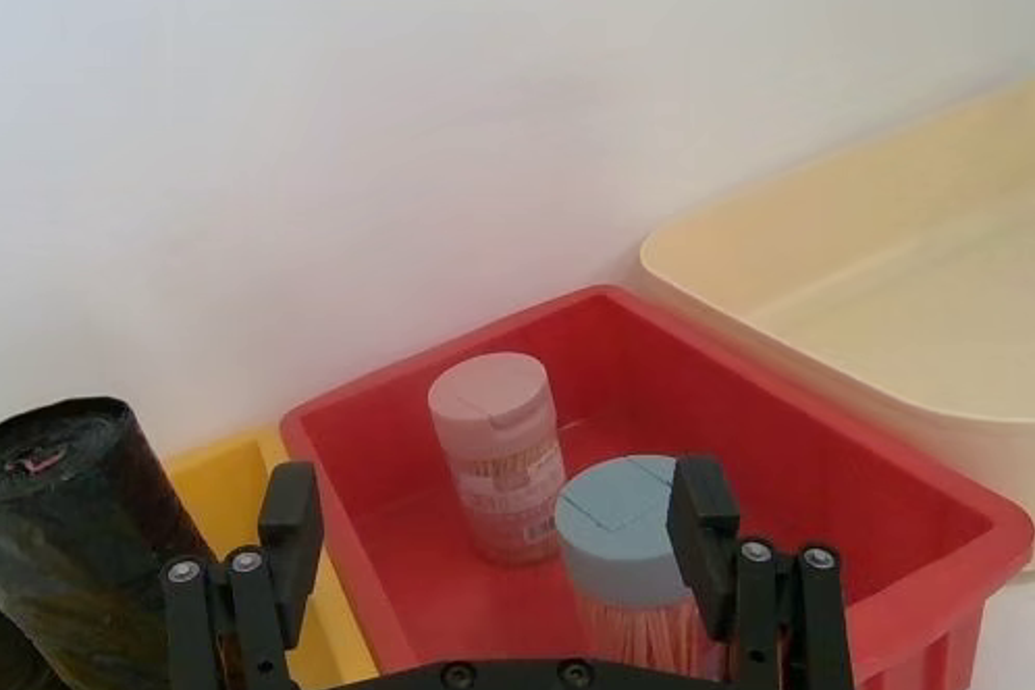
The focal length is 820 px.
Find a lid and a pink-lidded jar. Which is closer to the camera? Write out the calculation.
Lid: pixel (620, 558), depth ≈ 24.3 cm
Pink-lidded jar: pixel (495, 414), depth ≈ 32.7 cm
Compare the depths: 24.3 < 32.7
Answer: lid
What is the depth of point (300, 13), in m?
0.339
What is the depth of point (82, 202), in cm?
32.4
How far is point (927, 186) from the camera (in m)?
0.512
